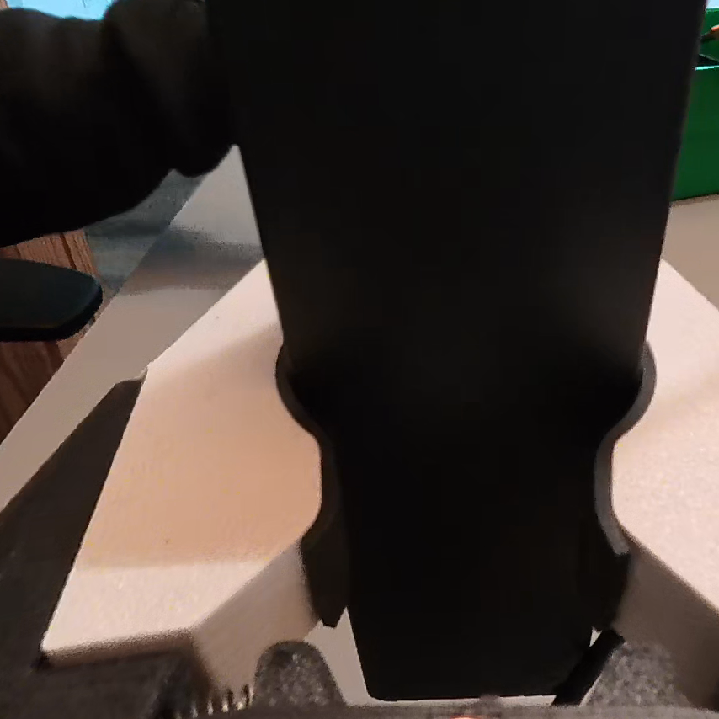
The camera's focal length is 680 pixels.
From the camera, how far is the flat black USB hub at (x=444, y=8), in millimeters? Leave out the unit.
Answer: 60
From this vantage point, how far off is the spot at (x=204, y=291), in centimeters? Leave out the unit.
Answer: 43.0
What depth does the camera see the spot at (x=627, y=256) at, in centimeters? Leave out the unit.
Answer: 7.4
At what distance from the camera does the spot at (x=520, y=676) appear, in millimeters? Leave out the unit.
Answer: 126
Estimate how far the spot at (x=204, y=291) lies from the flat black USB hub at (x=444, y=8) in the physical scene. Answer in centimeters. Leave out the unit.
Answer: 38.3
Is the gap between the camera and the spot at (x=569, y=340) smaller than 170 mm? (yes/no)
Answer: yes
